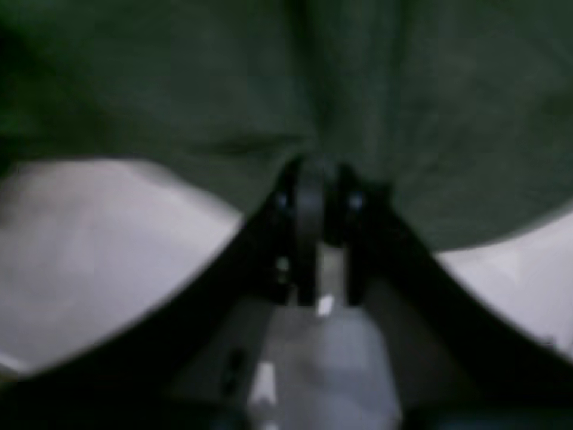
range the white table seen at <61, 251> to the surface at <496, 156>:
210 millimetres
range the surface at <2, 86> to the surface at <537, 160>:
220 millimetres
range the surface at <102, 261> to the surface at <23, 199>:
49 millimetres
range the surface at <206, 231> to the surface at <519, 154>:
134 millimetres
